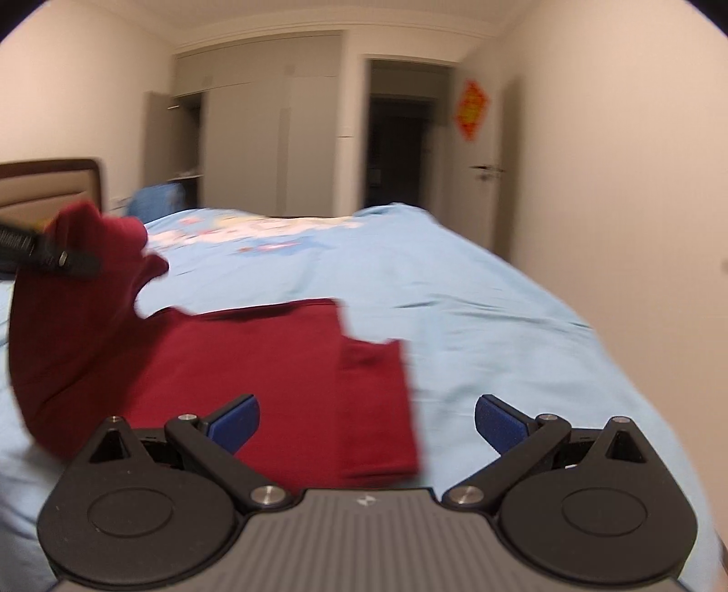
**Is the point at (x=428, y=370) at a shallower depth than the point at (x=528, y=180)? Answer yes or no.**
Yes

**does the point at (x=474, y=175) exceed 5 meters in distance from the camera
Answer yes or no.**
No

**Please report the distance between the lens and the point at (x=400, y=68). A rough figure will do.**
2.8 meters

**What's the distance from my viewpoint to the point at (x=309, y=344)? A rough figure will do.**
0.3 meters

**Estimate depth: the point at (x=518, y=166). A rough figure will do.**
2.3 meters

**How far is the point at (x=450, y=34) from where the picture was taken? A rough figure will do.**
2.3 meters

